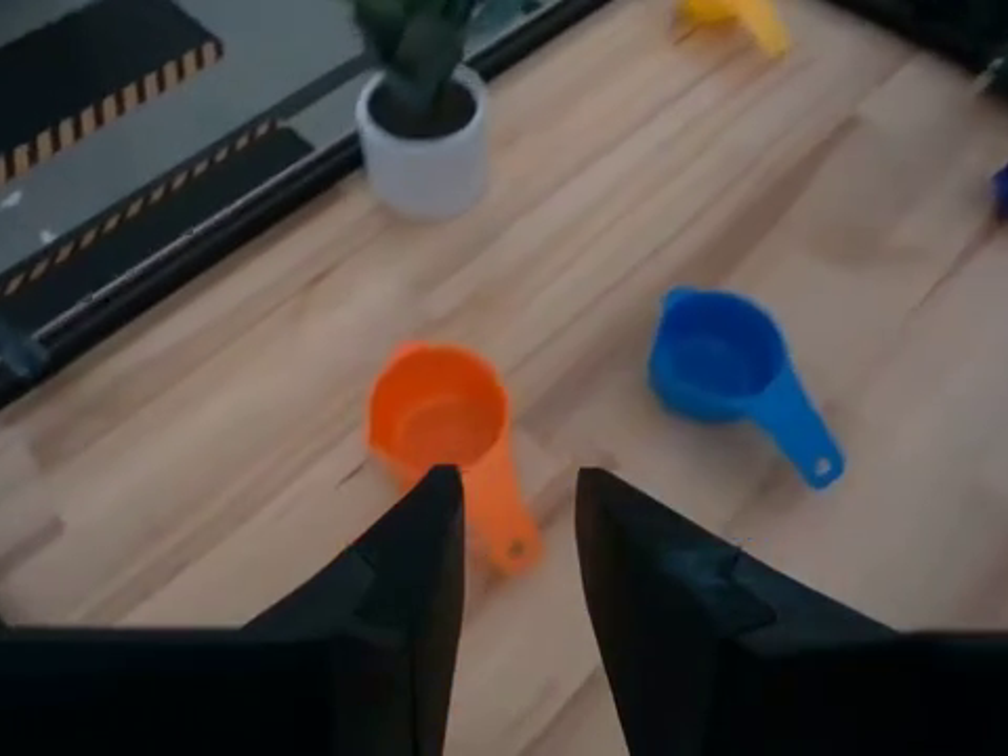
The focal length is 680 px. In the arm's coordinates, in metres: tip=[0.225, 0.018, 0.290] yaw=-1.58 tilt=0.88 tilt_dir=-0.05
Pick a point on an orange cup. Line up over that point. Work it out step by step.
Orange cup: at (446, 423)
Going straight down, the gripper lands at: (462, 700)
Error right in the image ≈ -0.011 m
Error up in the image ≈ 0.157 m
Image right, in the arm's axes = (cos(yaw), sin(yaw)) = (cos(-1.58), sin(-1.58)) = (-0.009, -1.000)
Image up, in the arm's axes = (-sin(yaw), cos(yaw)) = (1.000, -0.009)
Move = error right · image right + error up · image up = -0.011 · (-0.009, -1.000) + 0.157 · (1.000, -0.009) = (0.157, 0.010) m
Target = tip + move = (0.225, 0.018) + (0.157, 0.010) = (0.382, 0.028) m
Length of the move = √(0.157² + 0.010²) = 0.157 m
Already lined up (within 0.02 m)? 0.157 ≥ 0.02, so no
